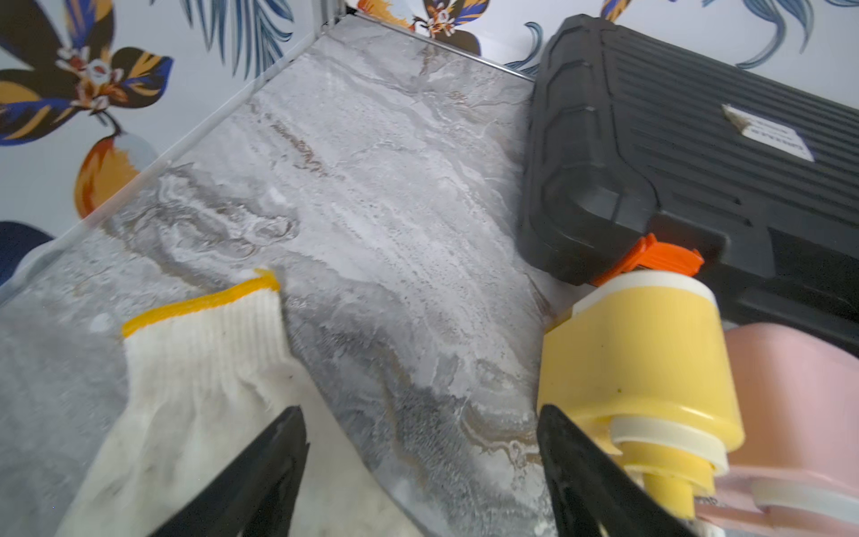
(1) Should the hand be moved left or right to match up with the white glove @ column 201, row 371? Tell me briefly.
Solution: Left, no doubt.
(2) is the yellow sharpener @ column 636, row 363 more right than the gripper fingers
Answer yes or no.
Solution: Yes
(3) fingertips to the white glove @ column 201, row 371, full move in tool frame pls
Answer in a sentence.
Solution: Move the gripper 10.7cm to the left, 2.5cm down and 4.3cm forward.
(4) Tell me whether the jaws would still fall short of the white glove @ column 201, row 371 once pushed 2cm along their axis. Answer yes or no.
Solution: Yes
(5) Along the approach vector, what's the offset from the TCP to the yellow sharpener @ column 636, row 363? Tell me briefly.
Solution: Looks like 2.5cm.
